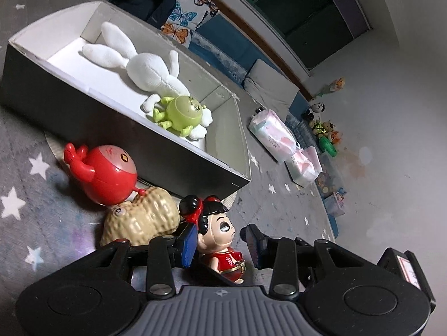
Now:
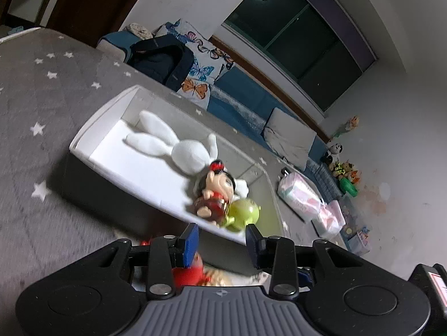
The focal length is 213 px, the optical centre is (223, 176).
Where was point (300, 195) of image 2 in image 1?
[274, 132]
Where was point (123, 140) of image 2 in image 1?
[79, 52]
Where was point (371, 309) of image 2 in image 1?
on the gripper
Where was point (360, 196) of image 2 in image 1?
[339, 157]
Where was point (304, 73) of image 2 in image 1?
[292, 30]
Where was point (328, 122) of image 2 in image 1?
[313, 81]
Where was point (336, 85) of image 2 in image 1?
[325, 47]
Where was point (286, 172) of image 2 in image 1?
[260, 110]
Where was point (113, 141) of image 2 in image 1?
[68, 54]
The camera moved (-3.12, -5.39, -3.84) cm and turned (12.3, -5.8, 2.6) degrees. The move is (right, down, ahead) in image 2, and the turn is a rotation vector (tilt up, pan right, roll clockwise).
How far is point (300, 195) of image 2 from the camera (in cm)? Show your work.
Match in image 1: (274, 132)
Lens distortion: too large to triangulate
Estimated depth ≈ 51.7 cm
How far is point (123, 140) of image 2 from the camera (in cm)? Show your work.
Match in image 1: (79, 52)
Lens distortion: too large to triangulate
Estimated depth ≈ 29.0 cm
